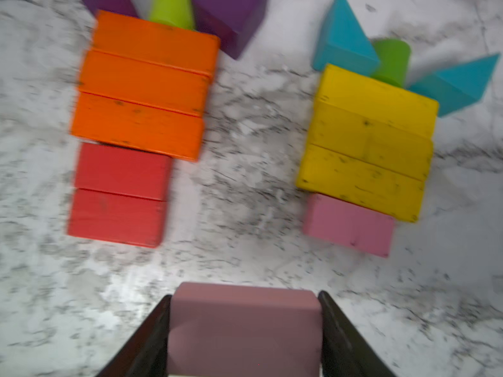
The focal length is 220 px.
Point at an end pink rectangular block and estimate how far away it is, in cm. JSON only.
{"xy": [338, 221], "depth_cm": 15.2}
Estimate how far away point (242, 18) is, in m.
0.146
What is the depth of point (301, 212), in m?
0.167
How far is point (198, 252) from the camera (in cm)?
16.1
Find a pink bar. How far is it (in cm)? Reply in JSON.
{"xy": [244, 333], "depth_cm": 7.8}
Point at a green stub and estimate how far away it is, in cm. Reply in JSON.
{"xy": [391, 50], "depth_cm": 16.4}
